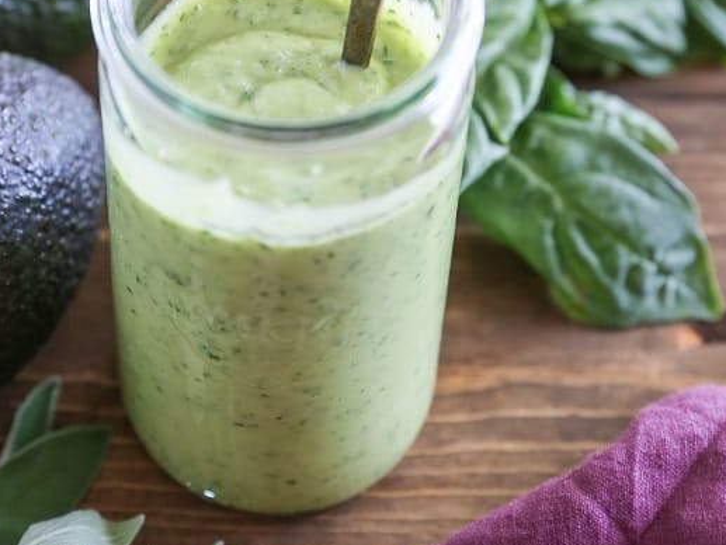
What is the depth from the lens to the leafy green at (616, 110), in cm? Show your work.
Edges: (541, 93), (677, 144)
Real size across the view ≈ 3.0 cm
Size in pixels = sqrt((677 - 541)^2 + (144 - 93)^2) = 145 px
Focal length ≈ 3130 px
Depth = focal length * real size / size in pixels = 3130 * 3.0 / 145 = 64.8 cm
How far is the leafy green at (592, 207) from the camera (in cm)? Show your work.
Edges: (521, 126), (714, 319)
Real size across the view ≈ 5.5 cm
Size in pixels = sqrt((714 - 521)^2 + (319 - 126)^2) = 273 px
Depth = focal length * real size / size in pixels = 3130 * 5.5 / 273 = 63.1 cm
